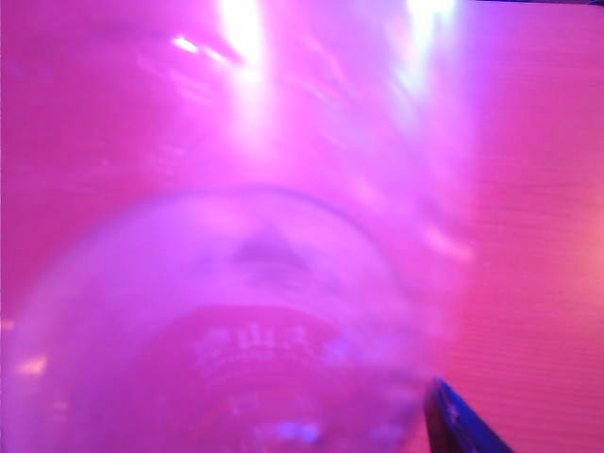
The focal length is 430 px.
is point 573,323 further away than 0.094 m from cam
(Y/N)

Y

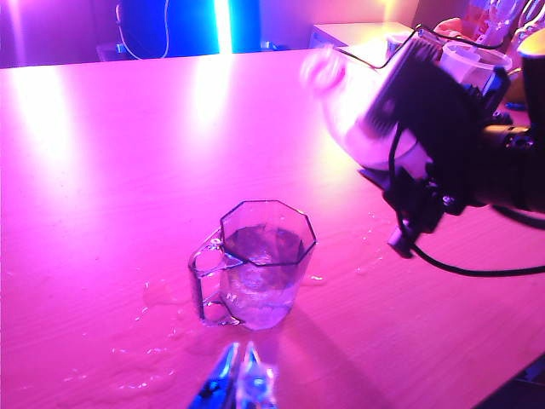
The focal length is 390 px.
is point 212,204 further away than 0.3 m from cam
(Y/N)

Y

